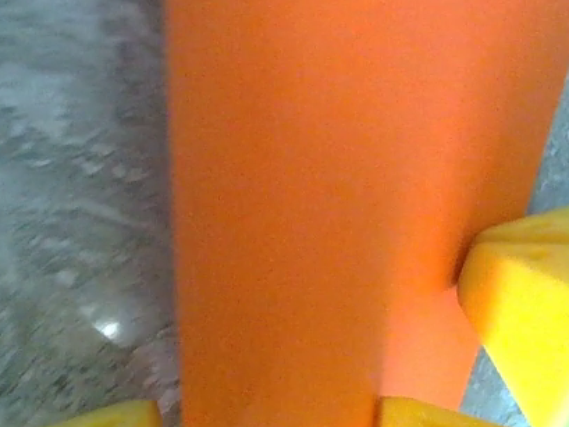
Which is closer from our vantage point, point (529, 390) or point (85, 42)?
point (85, 42)

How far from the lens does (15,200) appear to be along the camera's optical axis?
0.071m

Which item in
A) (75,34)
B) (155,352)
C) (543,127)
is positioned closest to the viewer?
(75,34)

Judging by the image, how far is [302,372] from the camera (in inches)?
4.10

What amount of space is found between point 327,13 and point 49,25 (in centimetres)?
4.0

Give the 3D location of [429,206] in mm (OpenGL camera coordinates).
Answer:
(29, 1, -110)

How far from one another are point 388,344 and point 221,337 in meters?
0.040

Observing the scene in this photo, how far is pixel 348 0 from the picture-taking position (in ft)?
0.275

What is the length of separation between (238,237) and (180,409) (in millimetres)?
36

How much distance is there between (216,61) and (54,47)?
0.85 inches

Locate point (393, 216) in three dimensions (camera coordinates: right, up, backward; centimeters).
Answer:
(2.0, -0.1, -10.4)

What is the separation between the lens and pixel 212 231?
3.41 inches

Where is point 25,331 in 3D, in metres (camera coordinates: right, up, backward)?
(-0.038, -0.017, -0.078)

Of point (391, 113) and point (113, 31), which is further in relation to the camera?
point (391, 113)

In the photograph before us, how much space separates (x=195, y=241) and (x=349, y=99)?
1.34 inches

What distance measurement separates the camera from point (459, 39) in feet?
0.326

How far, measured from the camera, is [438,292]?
12.2cm

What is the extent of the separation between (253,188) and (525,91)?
0.067m

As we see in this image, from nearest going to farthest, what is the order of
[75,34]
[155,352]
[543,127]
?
[75,34] → [155,352] → [543,127]

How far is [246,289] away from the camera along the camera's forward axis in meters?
0.093

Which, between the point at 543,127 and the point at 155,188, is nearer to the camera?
the point at 155,188

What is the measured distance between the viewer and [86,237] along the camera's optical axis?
0.078m

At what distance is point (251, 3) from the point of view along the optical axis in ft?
0.251
